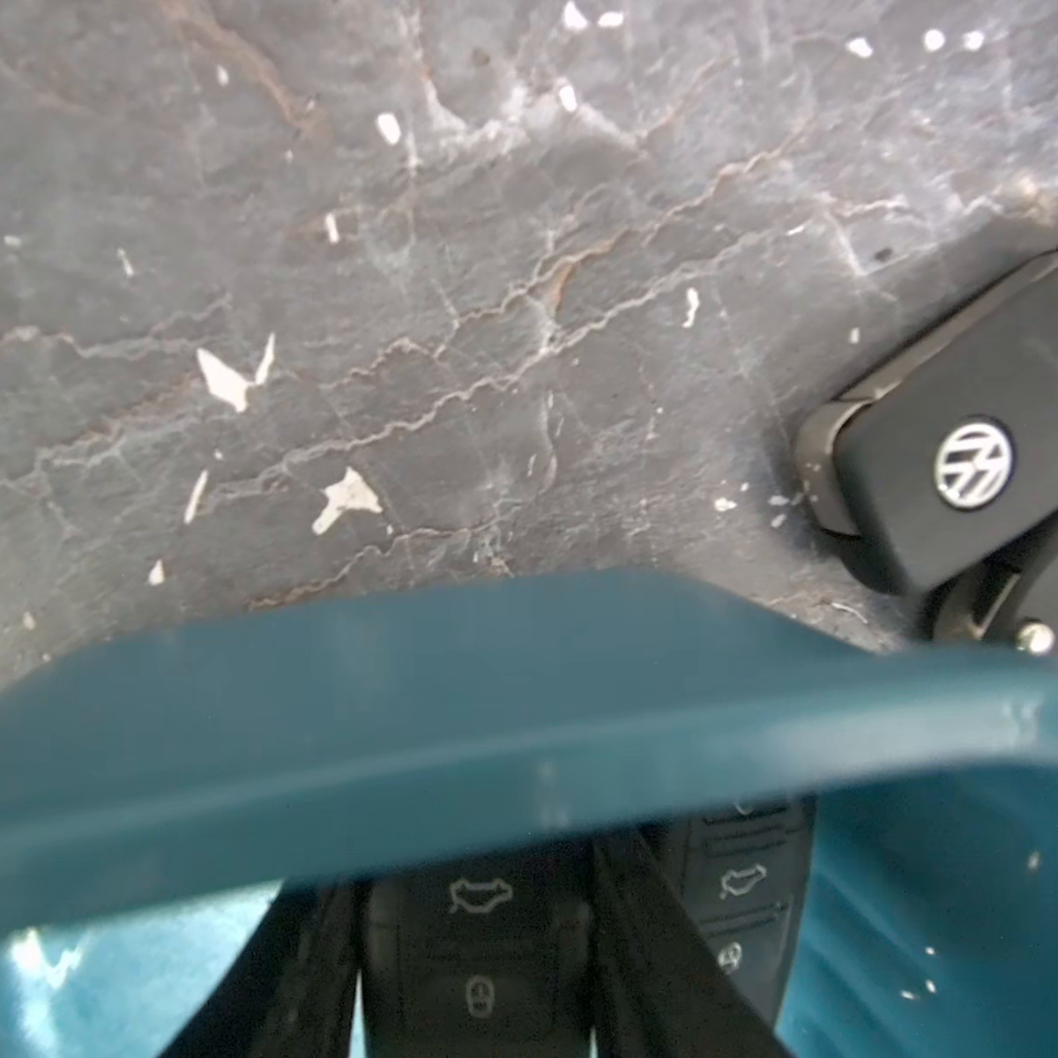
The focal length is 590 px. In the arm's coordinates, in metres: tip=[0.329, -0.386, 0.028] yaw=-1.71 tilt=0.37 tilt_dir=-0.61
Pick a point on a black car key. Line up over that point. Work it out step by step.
Black car key: pixel (481, 995)
Where the gripper would land: (473, 842)
Error right in the picture ≈ -0.004 m
Error up in the picture ≈ -0.003 m
Picture right, in the arm's axes = (cos(yaw), sin(yaw)) = (cos(-1.71), sin(-1.71)) = (-0.139, -0.990)
Picture up, in the arm's axes = (-sin(yaw), cos(yaw)) = (0.990, -0.139)
Move = error right · picture right + error up · picture up = -0.004 · (-0.139, -0.990) + (-0.003) · (0.990, -0.139) = (-0.002, 0.004) m
Target = tip + move = (0.329, -0.386) + (-0.002, 0.004) = (0.327, -0.382) m
Length of the move = √((-0.002)² + 0.004²) = 0.004 m
Lined up already (within 0.02 m)? 0.004 < 0.02, so yes
